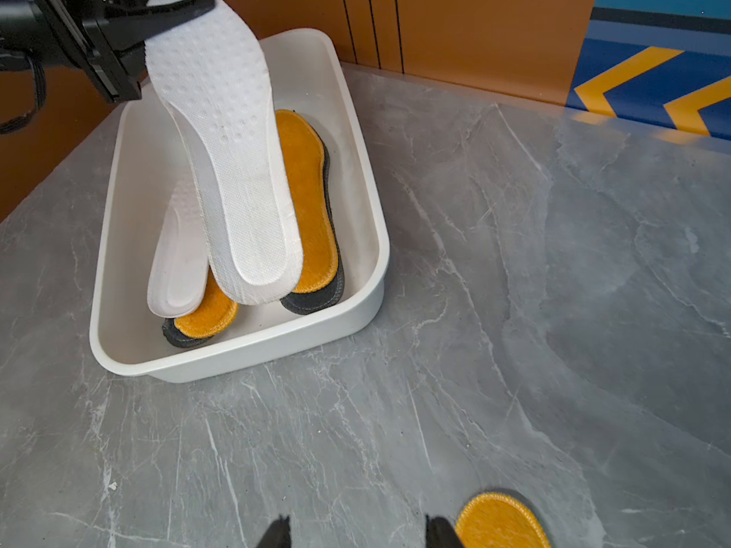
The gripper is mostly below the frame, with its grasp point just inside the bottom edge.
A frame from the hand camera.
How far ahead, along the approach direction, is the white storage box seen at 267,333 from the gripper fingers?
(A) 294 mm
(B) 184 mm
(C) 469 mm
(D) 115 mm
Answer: (B) 184 mm
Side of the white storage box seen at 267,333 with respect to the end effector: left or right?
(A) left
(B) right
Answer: (A) left
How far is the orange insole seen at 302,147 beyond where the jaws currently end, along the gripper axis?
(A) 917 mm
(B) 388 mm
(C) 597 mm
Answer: (B) 388 mm
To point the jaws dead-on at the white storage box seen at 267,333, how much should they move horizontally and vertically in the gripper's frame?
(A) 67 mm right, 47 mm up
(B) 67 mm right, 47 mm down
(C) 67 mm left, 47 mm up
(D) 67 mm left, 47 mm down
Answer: (D) 67 mm left, 47 mm down
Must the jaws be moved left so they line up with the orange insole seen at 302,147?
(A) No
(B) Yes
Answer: (B) Yes
